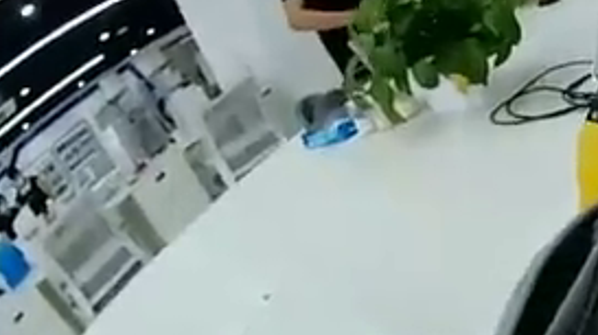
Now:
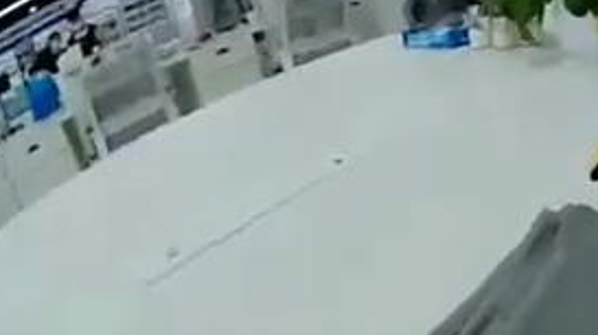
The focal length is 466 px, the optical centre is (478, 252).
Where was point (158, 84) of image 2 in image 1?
[112, 224]
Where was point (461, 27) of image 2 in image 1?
[347, 119]
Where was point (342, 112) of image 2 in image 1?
[265, 242]
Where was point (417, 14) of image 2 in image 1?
[308, 115]
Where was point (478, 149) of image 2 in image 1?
[365, 257]
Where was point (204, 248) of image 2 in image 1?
out of view
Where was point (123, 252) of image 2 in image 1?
out of view
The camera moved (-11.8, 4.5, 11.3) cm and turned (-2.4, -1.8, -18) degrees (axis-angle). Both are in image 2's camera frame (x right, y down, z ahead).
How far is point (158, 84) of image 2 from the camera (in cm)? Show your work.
Match in image 1: (112, 224)
Lens distortion: too large to triangulate
Depth ≈ 195.8 cm
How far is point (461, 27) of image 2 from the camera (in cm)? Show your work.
Match in image 1: (347, 119)
Lens distortion: too large to triangulate
Depth ≈ 87.3 cm
